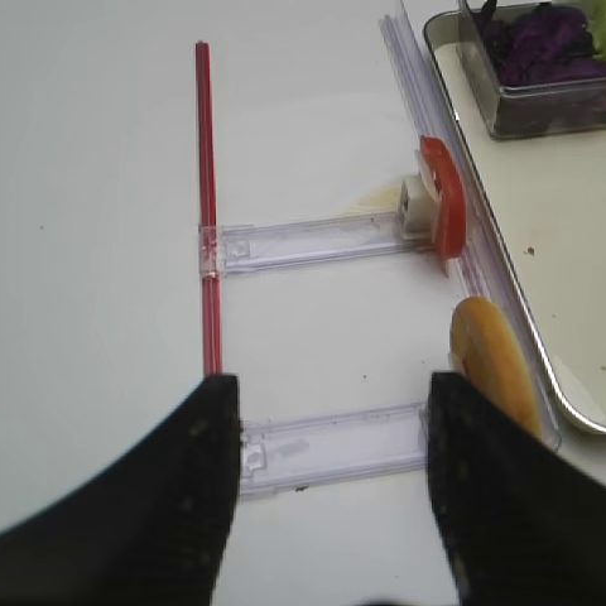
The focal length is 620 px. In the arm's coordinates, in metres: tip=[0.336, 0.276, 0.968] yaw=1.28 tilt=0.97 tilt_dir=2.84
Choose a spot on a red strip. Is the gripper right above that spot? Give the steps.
Red strip: at (210, 283)
Where the gripper would land: (330, 584)
Gap right in the image ≈ -0.075 m
Gap up in the image ≈ 0.174 m
Image right, in the arm's axes = (cos(yaw), sin(yaw)) = (cos(1.28), sin(1.28)) = (0.287, 0.958)
Image up, in the arm's axes = (-sin(yaw), cos(yaw)) = (-0.958, 0.287)
Move = gap right * image right + gap up * image up = -0.075 * (0.287, 0.958) + 0.174 * (-0.958, 0.287) = (-0.188, -0.022) m
New position = tip + move = (0.336, 0.276) + (-0.188, -0.022) = (0.148, 0.254) m
Distance to move = sqrt((-0.188)^2 + (-0.022)^2) = 0.189 m
Lined up (within 0.02 m)? 0.189 >= 0.02, so no
